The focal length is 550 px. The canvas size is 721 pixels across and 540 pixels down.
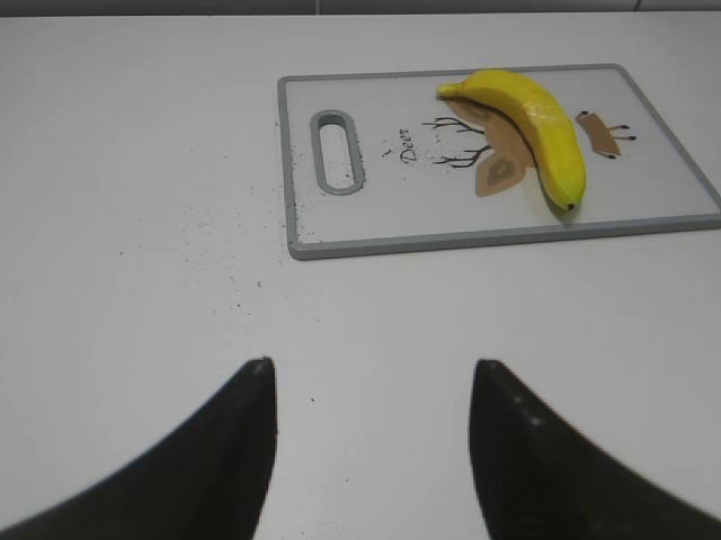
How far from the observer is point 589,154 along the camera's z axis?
1.613 feet

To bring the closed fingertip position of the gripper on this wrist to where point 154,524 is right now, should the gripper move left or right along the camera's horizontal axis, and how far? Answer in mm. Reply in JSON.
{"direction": "left", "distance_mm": 26}

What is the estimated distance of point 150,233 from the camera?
43.1cm

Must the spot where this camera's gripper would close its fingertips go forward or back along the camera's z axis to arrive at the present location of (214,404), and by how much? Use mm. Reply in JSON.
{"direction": "back", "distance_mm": 25}

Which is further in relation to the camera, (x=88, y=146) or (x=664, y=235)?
(x=88, y=146)

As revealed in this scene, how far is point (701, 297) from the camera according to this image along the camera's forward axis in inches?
15.79

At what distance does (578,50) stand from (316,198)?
1.155 feet

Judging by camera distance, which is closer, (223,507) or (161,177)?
(223,507)

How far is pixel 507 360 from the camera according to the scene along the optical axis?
1.206 feet

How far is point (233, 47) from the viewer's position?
592 millimetres

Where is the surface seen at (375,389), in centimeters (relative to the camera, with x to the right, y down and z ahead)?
(0.8, 8.7, 35.3)

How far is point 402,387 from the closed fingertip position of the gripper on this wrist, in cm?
24.2

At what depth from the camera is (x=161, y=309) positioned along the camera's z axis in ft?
1.272

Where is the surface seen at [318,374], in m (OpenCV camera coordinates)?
(-0.029, 0.078, 0.359)

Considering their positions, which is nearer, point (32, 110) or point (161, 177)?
point (161, 177)

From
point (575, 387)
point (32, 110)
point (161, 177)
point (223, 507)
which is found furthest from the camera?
point (32, 110)

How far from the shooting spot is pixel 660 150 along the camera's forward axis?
497mm

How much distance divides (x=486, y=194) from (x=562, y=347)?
0.144m

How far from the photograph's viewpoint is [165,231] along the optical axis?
43.2 cm

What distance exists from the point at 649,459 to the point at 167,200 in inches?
15.26

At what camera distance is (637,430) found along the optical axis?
34.0cm

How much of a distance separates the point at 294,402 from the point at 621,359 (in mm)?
216

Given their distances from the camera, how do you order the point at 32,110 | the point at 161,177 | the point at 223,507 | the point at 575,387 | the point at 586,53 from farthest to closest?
the point at 586,53
the point at 32,110
the point at 161,177
the point at 575,387
the point at 223,507

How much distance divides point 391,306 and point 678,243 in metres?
0.233

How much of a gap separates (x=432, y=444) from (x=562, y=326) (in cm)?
12.7

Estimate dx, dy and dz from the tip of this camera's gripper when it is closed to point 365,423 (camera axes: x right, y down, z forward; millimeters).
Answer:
(-1, 71, 219)

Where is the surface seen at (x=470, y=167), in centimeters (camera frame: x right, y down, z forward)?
(9.2, -7.5, 47.7)
